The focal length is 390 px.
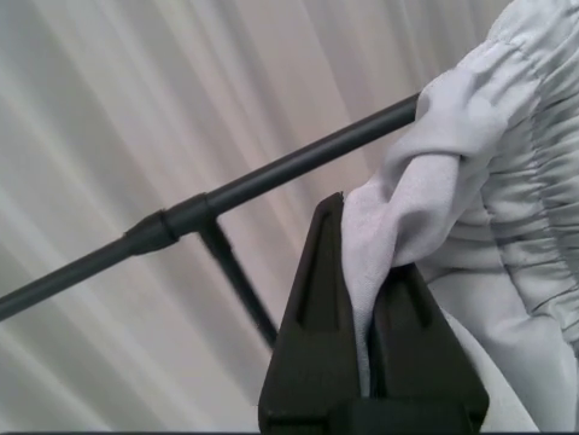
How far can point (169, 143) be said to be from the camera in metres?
0.936

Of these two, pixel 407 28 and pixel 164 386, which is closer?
pixel 407 28

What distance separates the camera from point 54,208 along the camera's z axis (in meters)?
0.940

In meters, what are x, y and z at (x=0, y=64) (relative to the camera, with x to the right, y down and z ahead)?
(-0.591, -0.313, 0.830)

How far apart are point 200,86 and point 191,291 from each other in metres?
0.545

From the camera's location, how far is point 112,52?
0.855 metres

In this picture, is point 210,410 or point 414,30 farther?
point 210,410

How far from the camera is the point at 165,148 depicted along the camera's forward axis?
36.98 inches

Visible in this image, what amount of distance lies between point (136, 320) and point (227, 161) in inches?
20.37

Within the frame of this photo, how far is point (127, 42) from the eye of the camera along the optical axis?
0.852 m

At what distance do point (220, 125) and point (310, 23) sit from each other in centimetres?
30.9

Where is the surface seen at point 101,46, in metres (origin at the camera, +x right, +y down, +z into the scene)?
(-0.397, -0.363, 0.849)

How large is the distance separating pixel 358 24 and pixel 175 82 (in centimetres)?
43.6

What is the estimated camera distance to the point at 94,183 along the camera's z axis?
36.94 inches

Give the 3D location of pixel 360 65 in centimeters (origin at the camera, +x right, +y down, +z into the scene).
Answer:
(16.9, -35.9, 91.6)

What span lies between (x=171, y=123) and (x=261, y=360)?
0.773 metres

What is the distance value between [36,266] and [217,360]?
0.528m

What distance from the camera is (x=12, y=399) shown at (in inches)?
42.28

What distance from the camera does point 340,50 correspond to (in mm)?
899

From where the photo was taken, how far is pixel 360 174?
1.026 m
